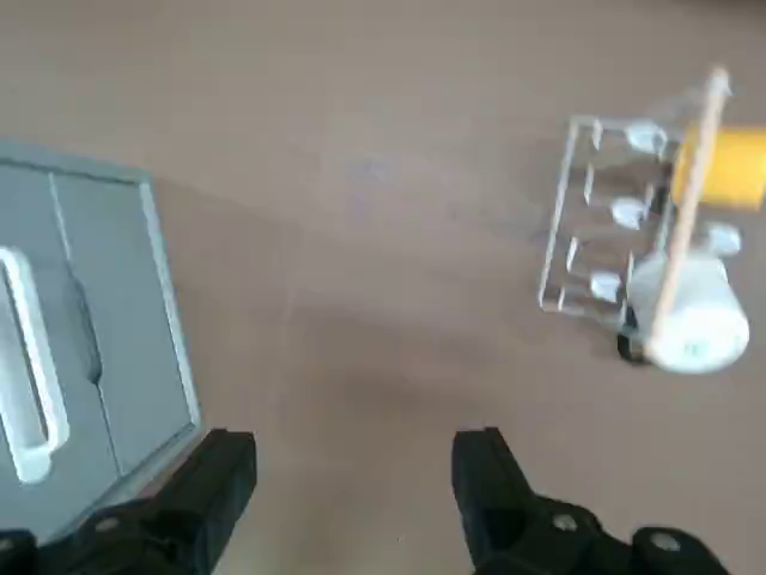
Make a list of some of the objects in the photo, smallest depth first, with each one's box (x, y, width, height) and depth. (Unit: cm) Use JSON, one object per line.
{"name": "yellow box", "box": [671, 127, 95, 83], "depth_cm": 41.0}
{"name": "white cylindrical container", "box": [627, 252, 122, 122], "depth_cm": 42.8}

